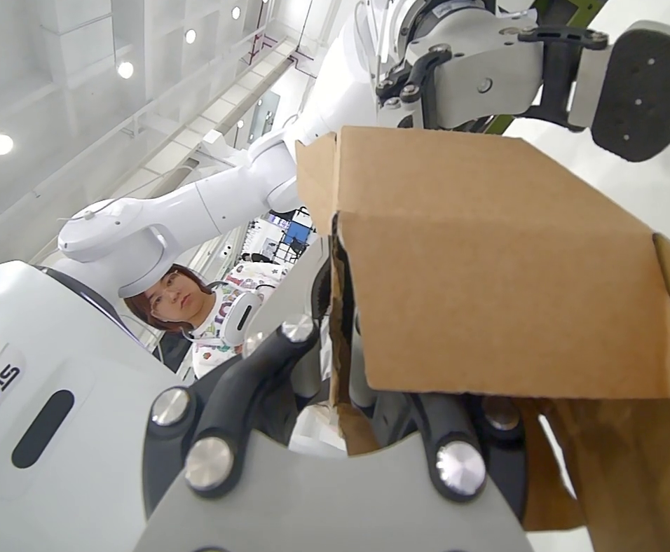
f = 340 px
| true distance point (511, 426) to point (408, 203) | 5.2 centimetres |
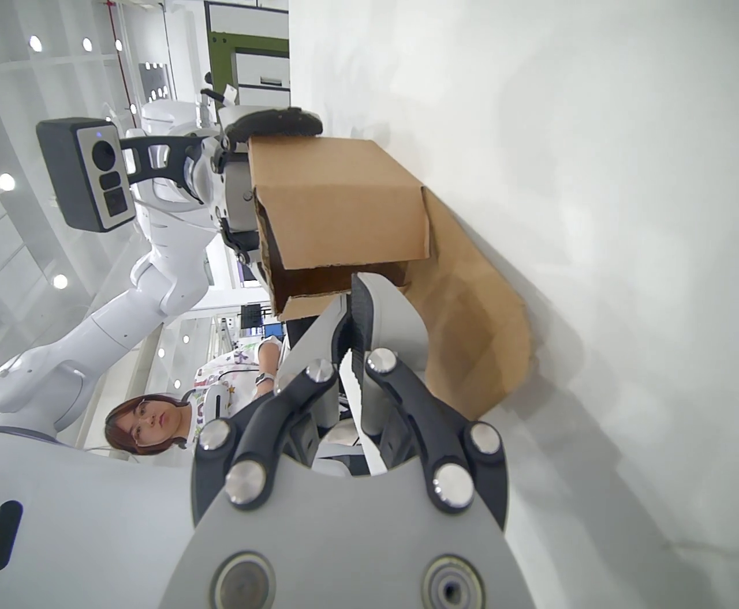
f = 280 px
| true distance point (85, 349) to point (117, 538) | 31.6 centimetres |
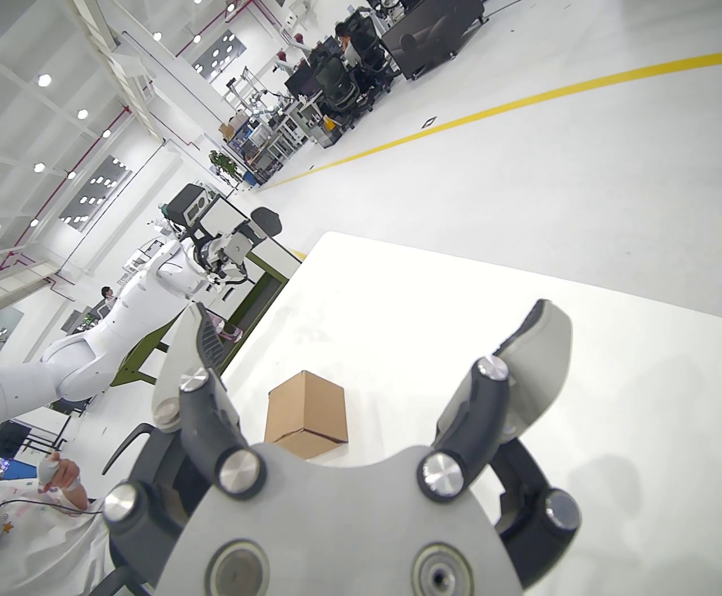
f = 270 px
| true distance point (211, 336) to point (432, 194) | 178.5 centimetres |
